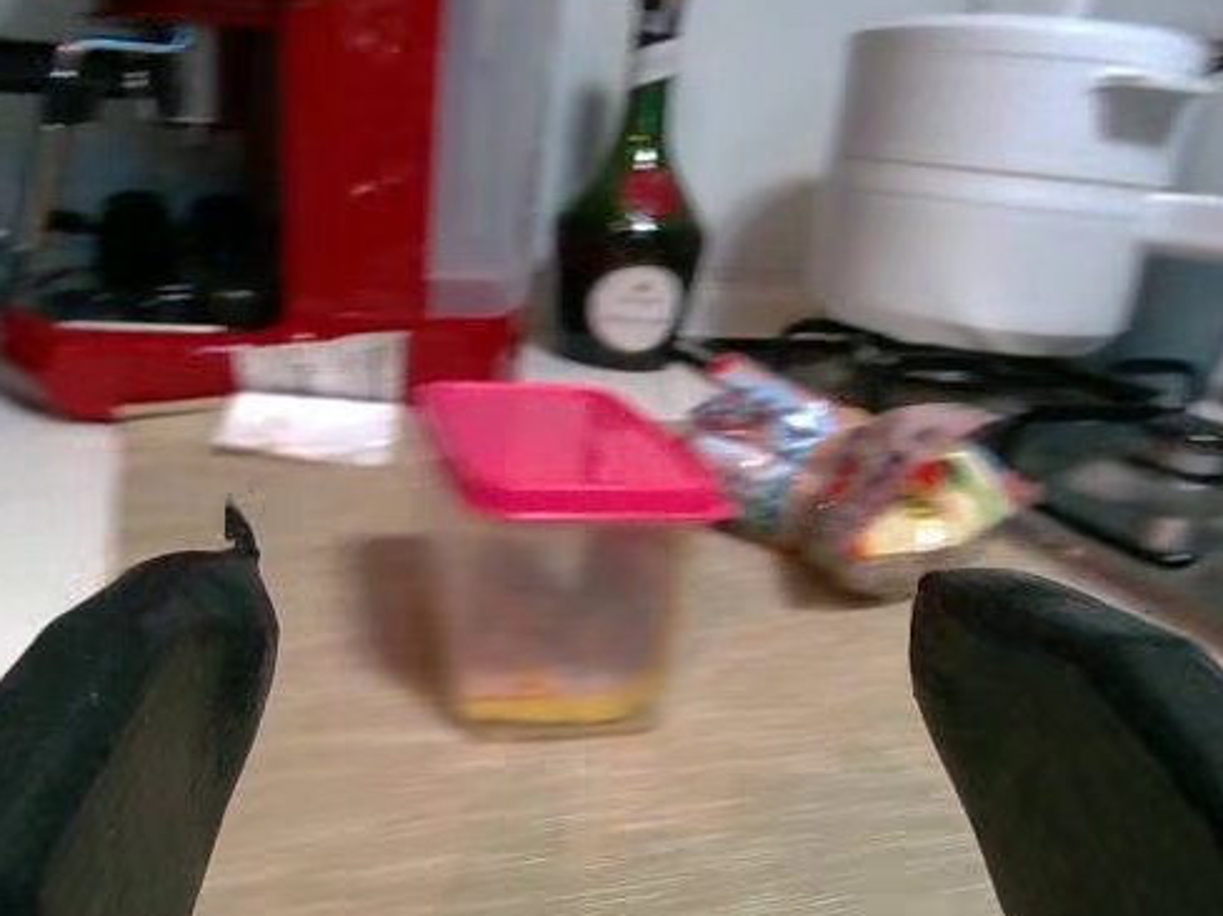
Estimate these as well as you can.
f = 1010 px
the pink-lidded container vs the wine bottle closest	The pink-lidded container.
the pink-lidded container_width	6 cm.
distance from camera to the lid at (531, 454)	24 cm.
